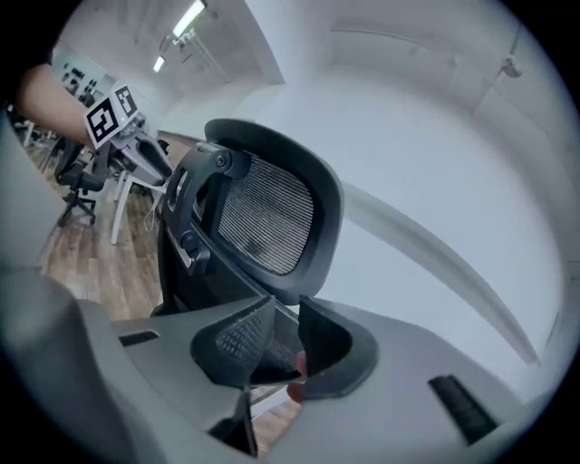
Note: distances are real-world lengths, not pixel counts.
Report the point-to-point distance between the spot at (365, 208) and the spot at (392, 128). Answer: 68.0cm
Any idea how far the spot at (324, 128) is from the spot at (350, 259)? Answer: 100.5cm
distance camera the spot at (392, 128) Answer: 74.1cm
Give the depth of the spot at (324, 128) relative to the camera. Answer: 90.6cm
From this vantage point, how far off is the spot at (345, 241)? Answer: 90.1cm
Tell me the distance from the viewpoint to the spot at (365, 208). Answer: 87.1cm
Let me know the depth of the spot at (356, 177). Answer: 79.1cm
